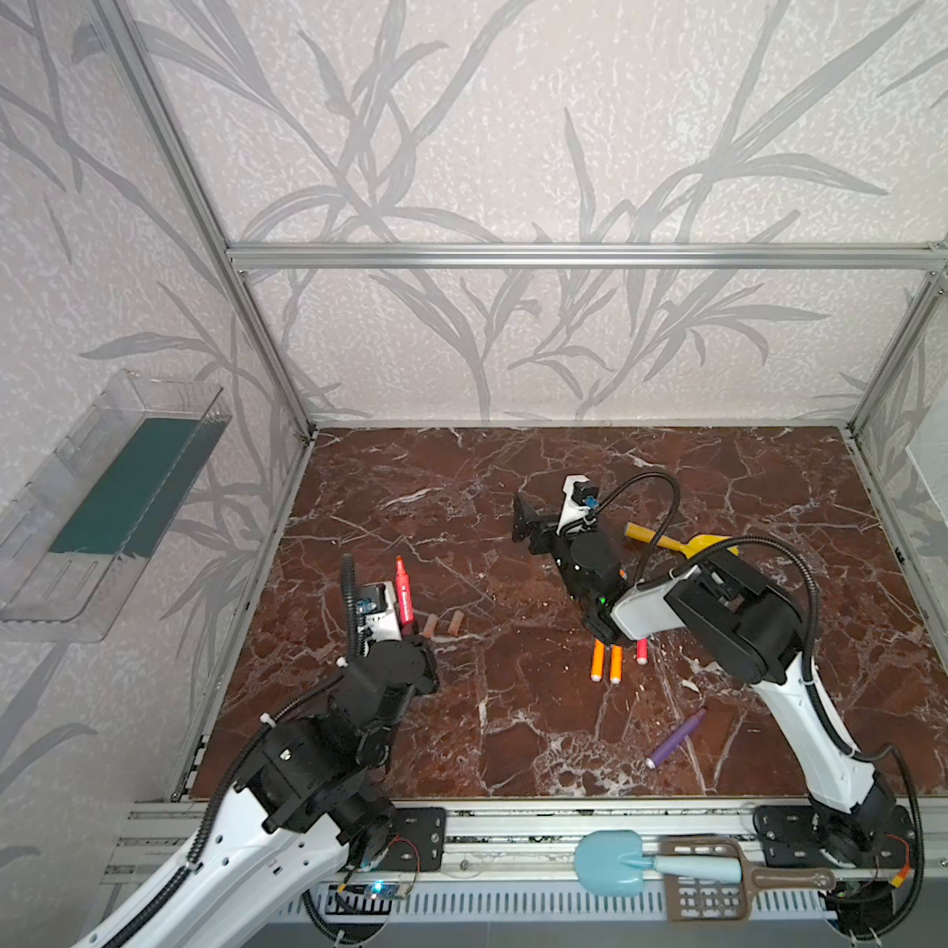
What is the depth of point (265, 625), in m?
0.950
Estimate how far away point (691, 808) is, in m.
0.786
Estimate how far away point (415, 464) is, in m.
1.177
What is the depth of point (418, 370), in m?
1.179
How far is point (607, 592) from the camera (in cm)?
82.5
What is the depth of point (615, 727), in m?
0.850
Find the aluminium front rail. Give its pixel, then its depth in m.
(474, 836), 0.762 m
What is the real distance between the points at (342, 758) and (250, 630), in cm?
51.5
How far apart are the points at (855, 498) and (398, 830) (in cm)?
96.2
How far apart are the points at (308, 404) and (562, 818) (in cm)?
92.8
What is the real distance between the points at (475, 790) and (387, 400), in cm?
77.8
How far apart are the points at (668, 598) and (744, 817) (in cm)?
39.2
